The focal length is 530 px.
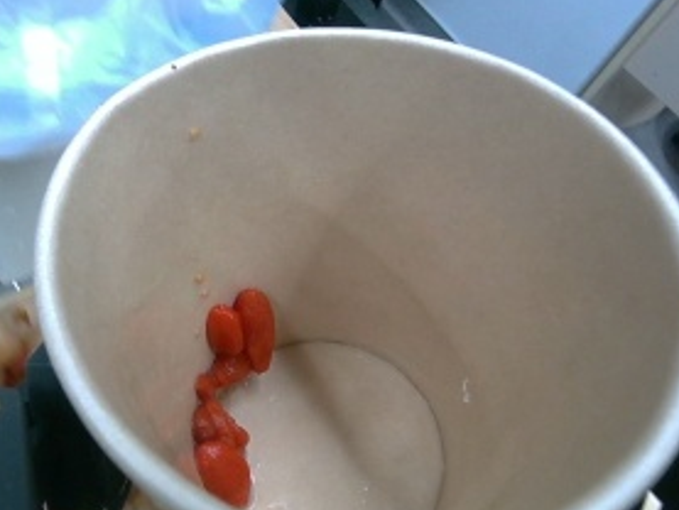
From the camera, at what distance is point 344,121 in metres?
0.109

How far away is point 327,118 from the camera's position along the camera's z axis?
10.7cm

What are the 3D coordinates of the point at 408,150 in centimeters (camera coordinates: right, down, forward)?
(1.4, -2.1, 11.2)

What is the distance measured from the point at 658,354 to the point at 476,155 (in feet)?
0.153

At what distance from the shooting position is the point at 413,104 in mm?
102

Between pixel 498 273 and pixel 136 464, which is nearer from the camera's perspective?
pixel 136 464

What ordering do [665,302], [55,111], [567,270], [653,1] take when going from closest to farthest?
[665,302] → [567,270] → [55,111] → [653,1]

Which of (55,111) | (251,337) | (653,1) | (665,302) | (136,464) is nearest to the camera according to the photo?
(136,464)

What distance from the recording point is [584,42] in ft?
4.640

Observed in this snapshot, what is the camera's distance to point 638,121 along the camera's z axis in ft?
6.043

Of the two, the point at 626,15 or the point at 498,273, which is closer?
the point at 498,273

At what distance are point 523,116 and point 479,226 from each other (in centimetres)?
2.5

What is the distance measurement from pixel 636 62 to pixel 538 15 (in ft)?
0.922

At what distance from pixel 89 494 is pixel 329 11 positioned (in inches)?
68.61

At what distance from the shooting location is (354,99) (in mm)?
104

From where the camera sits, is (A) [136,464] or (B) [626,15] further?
(B) [626,15]

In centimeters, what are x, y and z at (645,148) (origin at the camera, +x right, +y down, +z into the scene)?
(96.1, -33.7, 180.7)

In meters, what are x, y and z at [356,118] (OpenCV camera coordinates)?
(0.003, -0.027, 0.108)

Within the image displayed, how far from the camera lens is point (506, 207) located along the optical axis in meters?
0.102

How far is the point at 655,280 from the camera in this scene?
0.249 ft

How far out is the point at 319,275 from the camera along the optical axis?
0.489 ft

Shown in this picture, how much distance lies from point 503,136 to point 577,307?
0.032 metres
